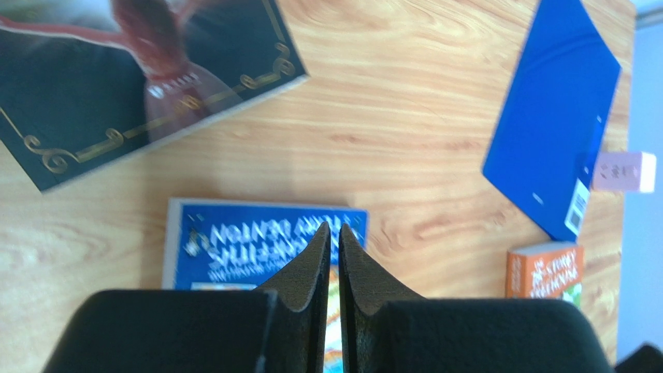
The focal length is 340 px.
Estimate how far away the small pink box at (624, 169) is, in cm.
49.8
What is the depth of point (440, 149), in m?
0.320
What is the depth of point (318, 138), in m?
0.246
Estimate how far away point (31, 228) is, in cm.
16.1
